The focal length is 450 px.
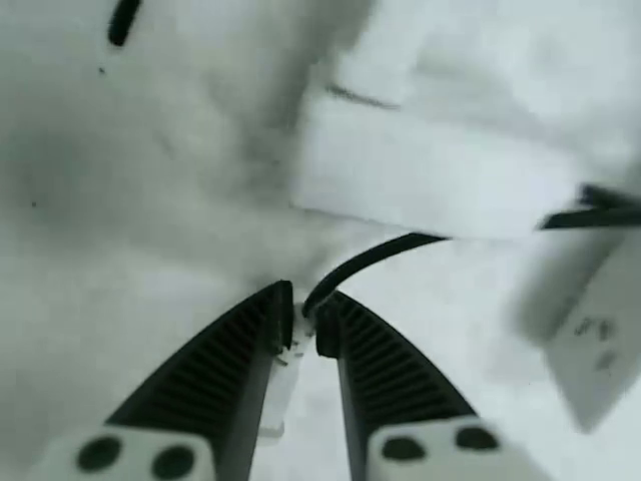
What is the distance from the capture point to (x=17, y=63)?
99mm

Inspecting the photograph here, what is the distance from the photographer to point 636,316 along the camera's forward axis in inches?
4.26

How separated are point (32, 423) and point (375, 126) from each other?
6.60 inches

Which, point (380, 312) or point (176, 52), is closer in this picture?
point (176, 52)

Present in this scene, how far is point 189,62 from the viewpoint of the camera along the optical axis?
0.322ft

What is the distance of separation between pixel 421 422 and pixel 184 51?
8.7 cm

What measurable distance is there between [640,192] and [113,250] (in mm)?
136

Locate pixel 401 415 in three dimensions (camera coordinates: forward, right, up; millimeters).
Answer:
(85, 16, -34)

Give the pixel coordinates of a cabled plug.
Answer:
(282, 402)

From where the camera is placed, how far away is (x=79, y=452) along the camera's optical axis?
7.1cm

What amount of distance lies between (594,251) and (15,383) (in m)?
0.187

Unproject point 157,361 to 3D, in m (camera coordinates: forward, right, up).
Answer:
(0.149, -0.051, -0.042)

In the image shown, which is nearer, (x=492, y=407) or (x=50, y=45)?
(x=50, y=45)

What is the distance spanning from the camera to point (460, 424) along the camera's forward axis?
3.11 inches

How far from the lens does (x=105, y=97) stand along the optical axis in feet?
0.337

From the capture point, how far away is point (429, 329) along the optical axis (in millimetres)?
137

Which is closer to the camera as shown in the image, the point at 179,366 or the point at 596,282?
the point at 179,366

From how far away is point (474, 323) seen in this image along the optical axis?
0.135 metres
